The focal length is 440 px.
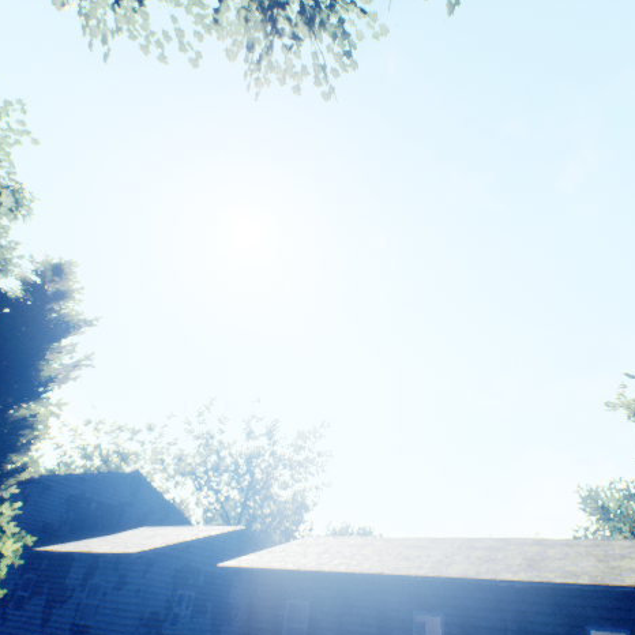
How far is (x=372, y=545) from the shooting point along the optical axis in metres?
18.0

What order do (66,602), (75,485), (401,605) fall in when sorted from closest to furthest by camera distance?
1. (401,605)
2. (66,602)
3. (75,485)

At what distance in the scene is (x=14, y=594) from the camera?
20.0 m

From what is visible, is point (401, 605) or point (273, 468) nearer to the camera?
point (401, 605)

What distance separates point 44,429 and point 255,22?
16.9 m

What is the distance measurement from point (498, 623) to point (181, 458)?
4546cm

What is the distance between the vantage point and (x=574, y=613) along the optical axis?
11213mm

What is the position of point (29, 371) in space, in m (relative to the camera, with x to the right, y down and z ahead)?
(-10.86, 2.19, 16.93)

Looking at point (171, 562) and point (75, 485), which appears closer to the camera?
point (171, 562)

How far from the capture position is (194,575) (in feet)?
61.6

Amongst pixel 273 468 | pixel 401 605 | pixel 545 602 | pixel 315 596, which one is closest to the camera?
pixel 545 602

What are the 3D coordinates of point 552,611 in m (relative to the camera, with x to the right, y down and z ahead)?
(6.80, 8.51, 11.49)

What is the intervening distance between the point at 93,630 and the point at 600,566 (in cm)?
1845

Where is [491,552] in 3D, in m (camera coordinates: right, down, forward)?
(6.39, 8.68, 14.90)

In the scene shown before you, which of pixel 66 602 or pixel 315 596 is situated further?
pixel 66 602

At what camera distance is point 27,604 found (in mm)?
19145

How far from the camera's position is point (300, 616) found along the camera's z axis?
743 inches

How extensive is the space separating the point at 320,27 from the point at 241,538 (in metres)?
23.0

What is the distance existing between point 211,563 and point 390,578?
9.66m

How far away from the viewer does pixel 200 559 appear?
19308 mm

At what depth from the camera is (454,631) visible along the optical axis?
1239 cm

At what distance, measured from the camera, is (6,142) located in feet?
98.5

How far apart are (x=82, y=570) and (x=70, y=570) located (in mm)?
873
